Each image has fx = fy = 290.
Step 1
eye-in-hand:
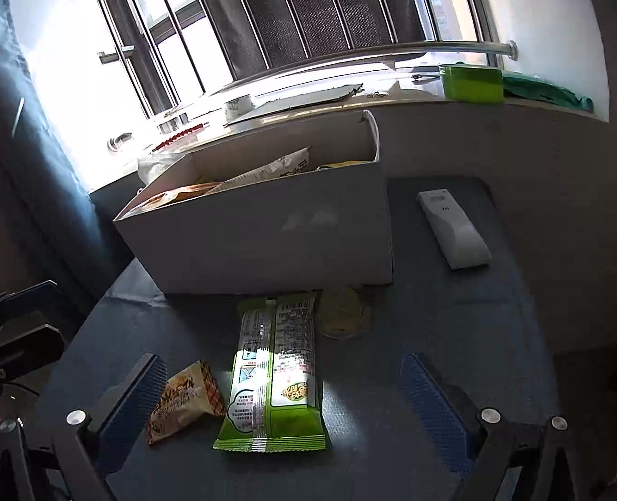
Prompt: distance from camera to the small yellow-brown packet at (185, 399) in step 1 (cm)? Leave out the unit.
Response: 18.4

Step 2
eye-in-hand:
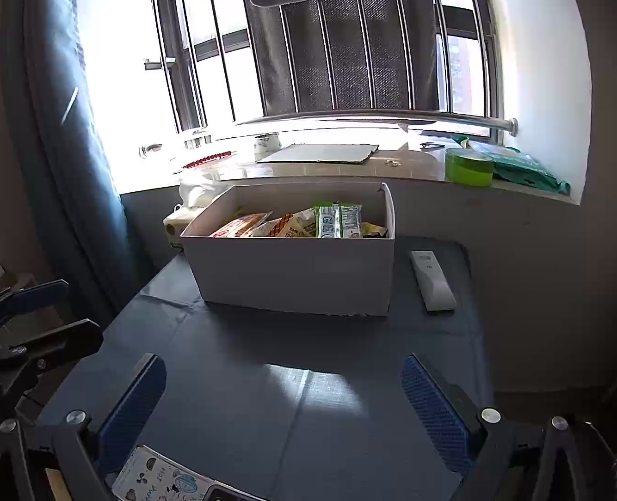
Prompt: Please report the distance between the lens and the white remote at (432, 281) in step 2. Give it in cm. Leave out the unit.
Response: 38.0

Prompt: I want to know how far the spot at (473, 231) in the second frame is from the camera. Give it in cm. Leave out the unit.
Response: 50.4

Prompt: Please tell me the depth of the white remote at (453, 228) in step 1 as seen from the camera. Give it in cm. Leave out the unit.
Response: 25.7

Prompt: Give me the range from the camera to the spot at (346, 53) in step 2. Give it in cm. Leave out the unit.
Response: 75.0

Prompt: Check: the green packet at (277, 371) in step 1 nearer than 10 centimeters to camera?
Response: No

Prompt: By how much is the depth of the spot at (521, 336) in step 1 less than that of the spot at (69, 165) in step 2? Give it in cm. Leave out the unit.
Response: 32.0

